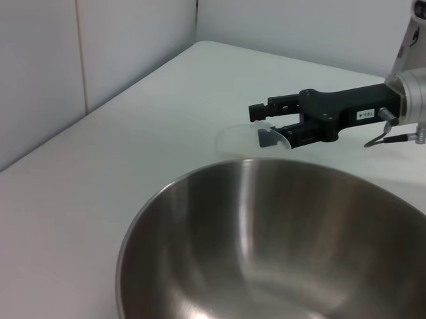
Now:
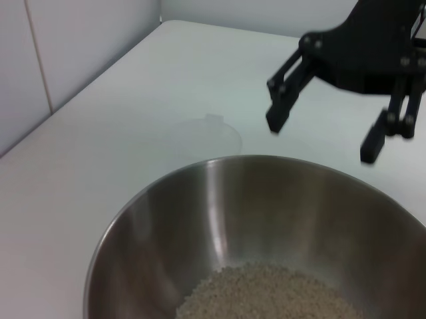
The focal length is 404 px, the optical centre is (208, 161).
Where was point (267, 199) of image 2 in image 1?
[296, 203]
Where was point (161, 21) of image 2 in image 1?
[195, 41]
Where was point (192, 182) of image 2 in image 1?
[227, 176]
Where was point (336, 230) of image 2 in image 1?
[361, 238]
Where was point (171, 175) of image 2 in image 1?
[210, 166]
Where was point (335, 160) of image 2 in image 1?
hidden
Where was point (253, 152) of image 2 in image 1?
hidden
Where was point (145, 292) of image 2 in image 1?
[174, 275]
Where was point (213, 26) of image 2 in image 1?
[246, 50]
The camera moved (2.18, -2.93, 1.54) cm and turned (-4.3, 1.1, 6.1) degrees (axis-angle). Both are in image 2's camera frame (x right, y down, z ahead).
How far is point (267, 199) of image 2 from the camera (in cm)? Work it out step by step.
Match in image 1: (296, 203)
Lens distortion: small
Without the rotation = (296, 203) rotated by (4.3, -1.1, -6.1) degrees = (290, 163)
Parallax in y = 163 - 199 = -36 px
Pixels from centre = 163 - 161 = 2 px
Depth = (focal length * move down - pixels from centre * move ahead) / parallax = (404 * (-2.93) - 2 * 1.54) / (-36) = (-1183.72 - 3.08) / (-36) = -1186.8 / (-36) = 33.0 cm
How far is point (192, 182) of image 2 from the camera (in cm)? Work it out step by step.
Match in image 1: (227, 176)
Lens distortion: small
Without the rotation = (227, 176) rotated by (4.3, -1.1, -6.1) degrees = (219, 144)
Parallax in y = 144 - 182 = -38 px
Pixels from centre = 144 - 161 = -17 px
Depth = (focal length * move down - pixels from centre * move ahead) / parallax = (404 * (-2.93) - (-17) * 1.54) / (-38) = (-1183.72 - (-26.18)) / (-38) = -1157.54 / (-38) = 30.5 cm
